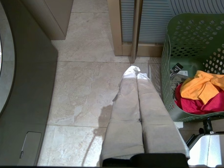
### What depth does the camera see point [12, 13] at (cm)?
52.6 cm

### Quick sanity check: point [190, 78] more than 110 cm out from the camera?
No

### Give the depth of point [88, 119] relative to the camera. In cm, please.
78.7 cm

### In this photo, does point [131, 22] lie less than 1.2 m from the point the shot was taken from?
Yes

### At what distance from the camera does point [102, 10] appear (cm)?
100.2 cm

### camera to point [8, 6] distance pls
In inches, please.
20.0 in

